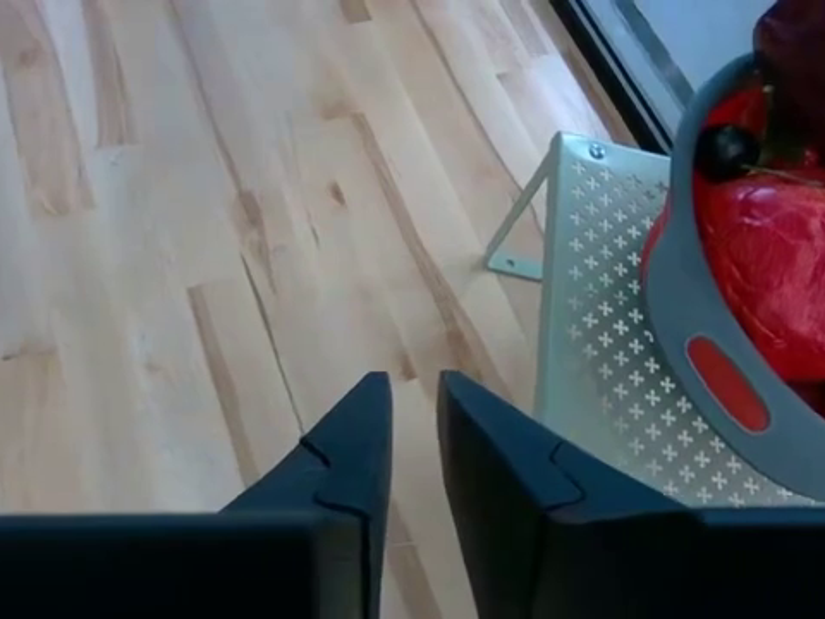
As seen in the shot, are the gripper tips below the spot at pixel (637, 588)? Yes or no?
No.
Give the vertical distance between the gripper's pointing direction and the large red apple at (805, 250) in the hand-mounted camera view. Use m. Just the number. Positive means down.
-0.010
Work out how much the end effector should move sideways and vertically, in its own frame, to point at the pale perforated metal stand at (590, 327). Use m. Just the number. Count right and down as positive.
[0.094, 0.048]
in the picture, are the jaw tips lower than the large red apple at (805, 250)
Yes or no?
Yes.
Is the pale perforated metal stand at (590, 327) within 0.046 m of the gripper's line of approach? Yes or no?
No.
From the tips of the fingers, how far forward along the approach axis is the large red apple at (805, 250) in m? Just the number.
0.076
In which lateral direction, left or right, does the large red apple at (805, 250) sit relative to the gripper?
right
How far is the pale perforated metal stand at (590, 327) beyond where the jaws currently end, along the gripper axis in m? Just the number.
0.153
